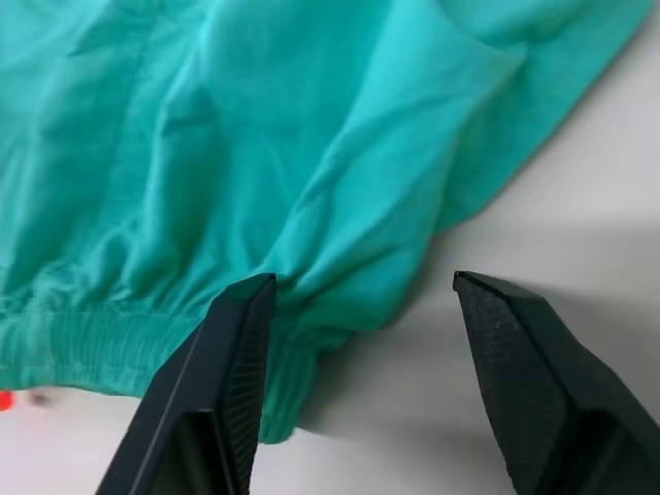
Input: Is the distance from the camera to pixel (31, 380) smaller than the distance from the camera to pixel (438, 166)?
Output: No
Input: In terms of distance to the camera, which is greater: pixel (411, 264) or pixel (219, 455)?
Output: pixel (411, 264)
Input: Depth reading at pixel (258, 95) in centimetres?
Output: 10.2
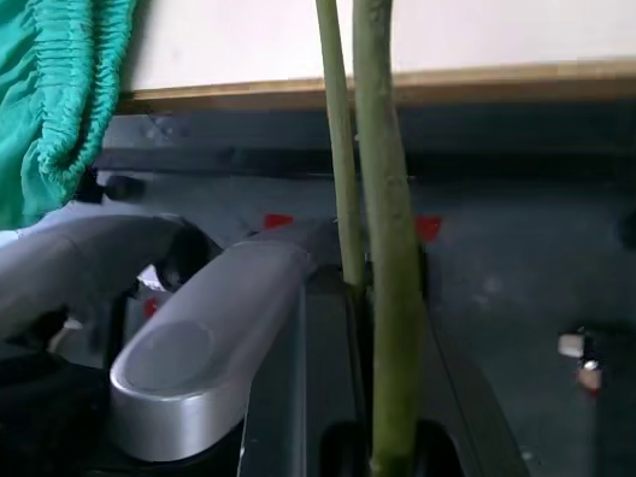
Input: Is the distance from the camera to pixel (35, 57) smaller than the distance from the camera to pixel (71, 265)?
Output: Yes
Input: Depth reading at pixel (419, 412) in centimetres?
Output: 6.1
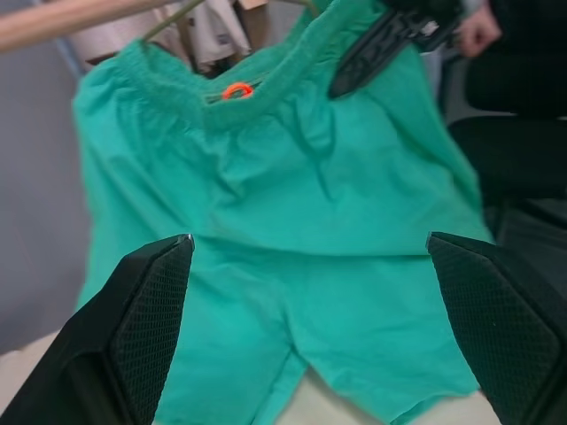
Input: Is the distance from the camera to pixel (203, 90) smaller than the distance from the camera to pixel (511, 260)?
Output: No
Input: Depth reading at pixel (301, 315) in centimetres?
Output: 28.1
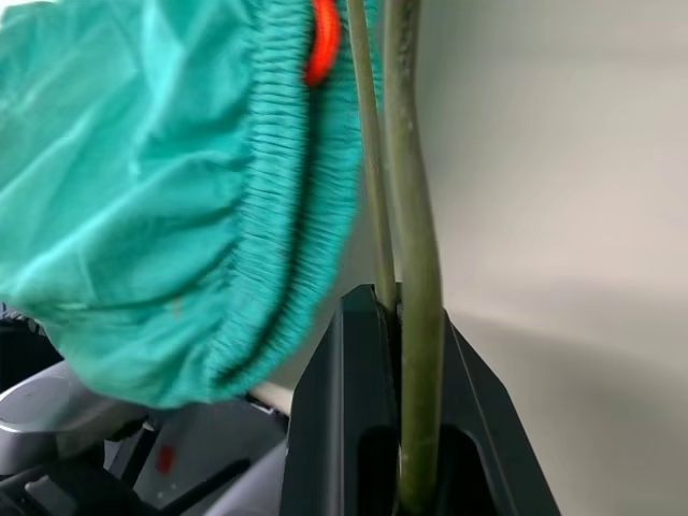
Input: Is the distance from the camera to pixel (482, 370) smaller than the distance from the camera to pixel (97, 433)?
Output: Yes
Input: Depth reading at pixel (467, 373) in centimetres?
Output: 6.7
